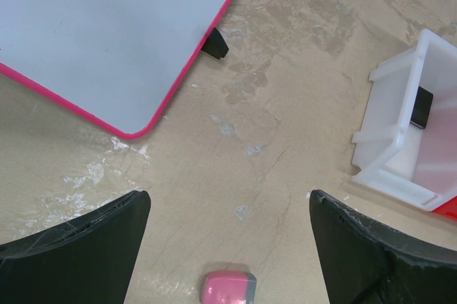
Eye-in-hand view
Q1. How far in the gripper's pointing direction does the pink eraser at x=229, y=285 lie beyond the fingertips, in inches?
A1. 0.3 inches.

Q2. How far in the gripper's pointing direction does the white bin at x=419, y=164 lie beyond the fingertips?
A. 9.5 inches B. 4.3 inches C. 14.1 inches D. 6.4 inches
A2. D.

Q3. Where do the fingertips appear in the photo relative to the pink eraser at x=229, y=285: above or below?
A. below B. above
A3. B.

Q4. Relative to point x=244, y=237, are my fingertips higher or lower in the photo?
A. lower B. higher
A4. B.

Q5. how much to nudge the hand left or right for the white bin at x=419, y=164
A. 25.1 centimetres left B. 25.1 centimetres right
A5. B.

